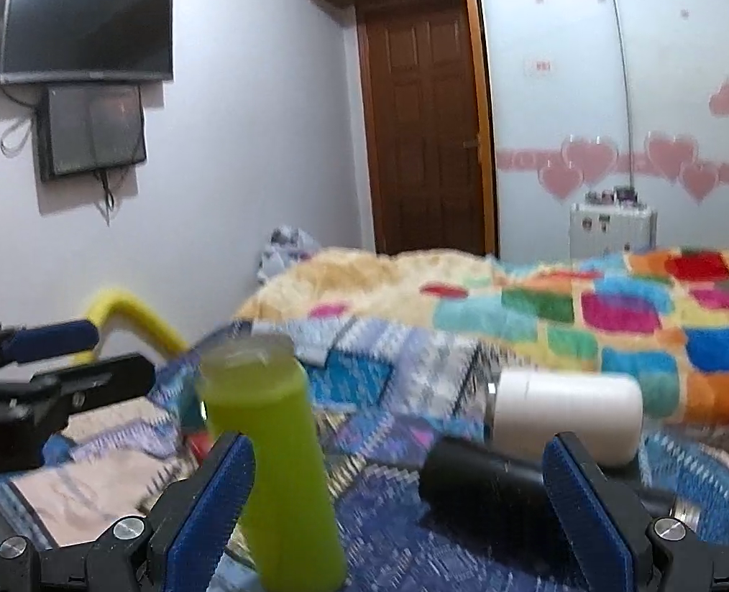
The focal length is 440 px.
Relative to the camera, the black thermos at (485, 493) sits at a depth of 27.7 centimetres.
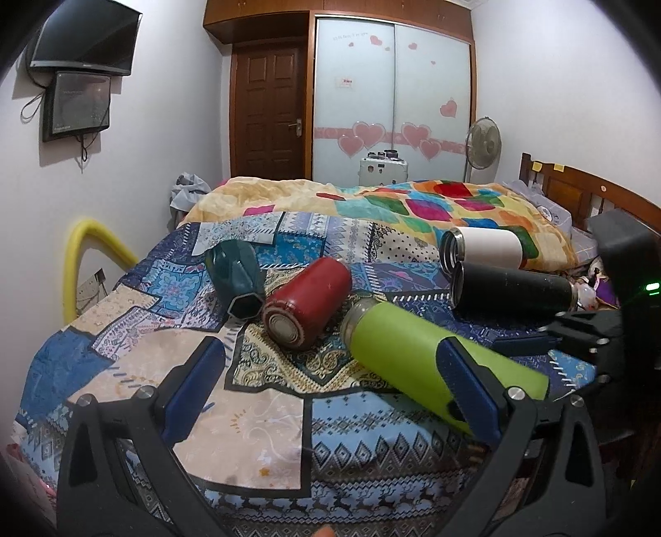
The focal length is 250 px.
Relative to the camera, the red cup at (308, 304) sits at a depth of 23.0 centimetres.
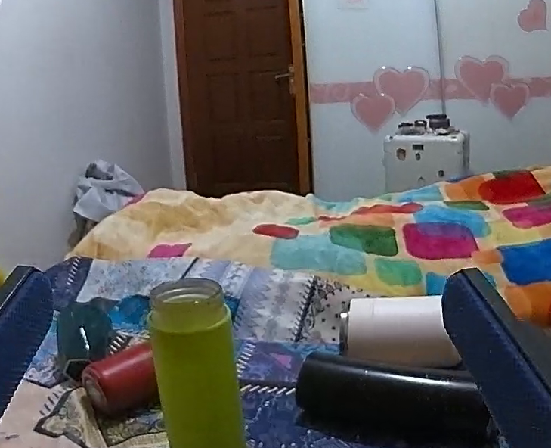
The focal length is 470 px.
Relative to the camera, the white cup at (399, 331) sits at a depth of 47.9 centimetres.
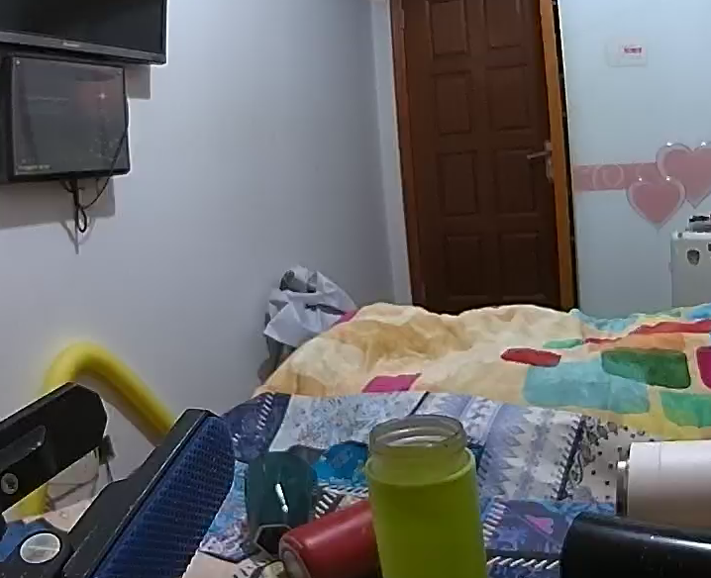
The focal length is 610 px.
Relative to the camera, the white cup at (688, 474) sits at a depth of 41.7 centimetres.
